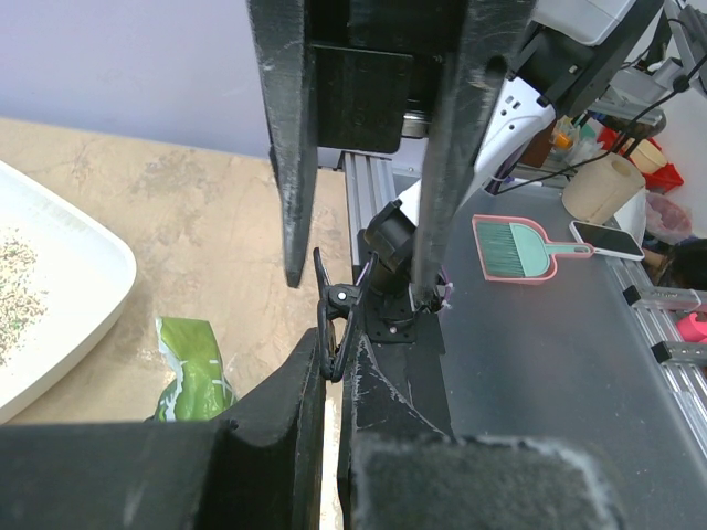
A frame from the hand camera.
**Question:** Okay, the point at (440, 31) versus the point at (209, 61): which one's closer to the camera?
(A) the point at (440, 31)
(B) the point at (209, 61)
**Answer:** A

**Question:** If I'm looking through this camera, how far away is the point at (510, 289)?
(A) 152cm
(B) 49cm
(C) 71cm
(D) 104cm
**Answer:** C

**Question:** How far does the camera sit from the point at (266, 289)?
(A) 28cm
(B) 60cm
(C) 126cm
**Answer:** B

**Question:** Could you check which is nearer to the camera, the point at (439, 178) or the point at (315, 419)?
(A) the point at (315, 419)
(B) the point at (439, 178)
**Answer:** A

